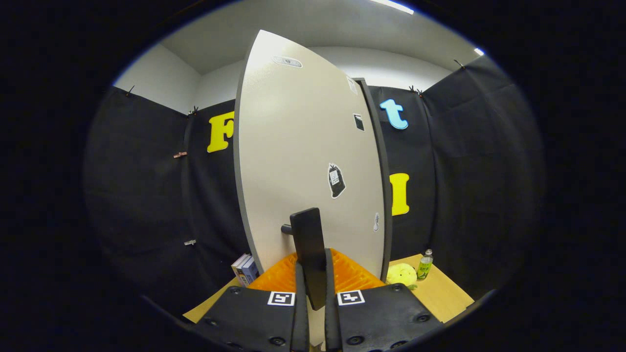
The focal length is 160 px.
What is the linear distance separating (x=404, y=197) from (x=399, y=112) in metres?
0.688

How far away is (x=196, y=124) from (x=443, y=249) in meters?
2.081

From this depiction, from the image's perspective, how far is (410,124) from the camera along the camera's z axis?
927 mm

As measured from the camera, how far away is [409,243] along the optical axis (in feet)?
3.115

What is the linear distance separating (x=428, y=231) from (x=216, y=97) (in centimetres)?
206.4

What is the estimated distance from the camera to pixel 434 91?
0.741 m

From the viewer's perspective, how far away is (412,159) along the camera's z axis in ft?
3.066

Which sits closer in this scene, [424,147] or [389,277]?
[389,277]

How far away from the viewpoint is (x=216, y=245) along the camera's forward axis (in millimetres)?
773

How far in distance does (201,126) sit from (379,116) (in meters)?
1.237

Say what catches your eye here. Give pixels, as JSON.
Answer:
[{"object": "tall pale shoe-cabinet door", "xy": [303, 146]}]

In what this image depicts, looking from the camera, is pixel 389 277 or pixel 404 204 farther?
pixel 404 204

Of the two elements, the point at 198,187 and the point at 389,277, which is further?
the point at 198,187

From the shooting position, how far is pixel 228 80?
0.952 metres

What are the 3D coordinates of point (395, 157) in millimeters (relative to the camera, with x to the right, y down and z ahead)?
(508, -187, 940)

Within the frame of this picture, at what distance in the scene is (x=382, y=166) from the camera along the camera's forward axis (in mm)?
405

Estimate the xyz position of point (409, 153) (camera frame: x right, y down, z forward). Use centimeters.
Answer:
(62.2, -22.4, 93.4)

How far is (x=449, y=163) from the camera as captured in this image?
793 mm
